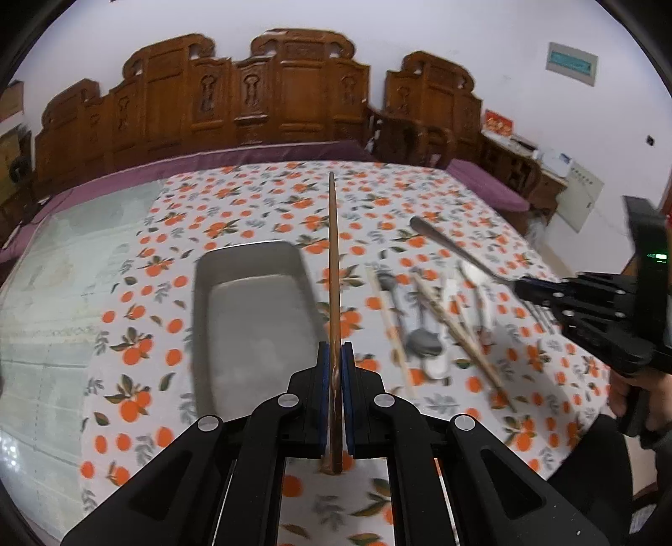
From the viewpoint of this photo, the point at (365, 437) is 6.8 centimeters away.
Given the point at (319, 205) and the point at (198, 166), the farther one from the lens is the point at (198, 166).
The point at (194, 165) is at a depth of 87.7 centimeters.
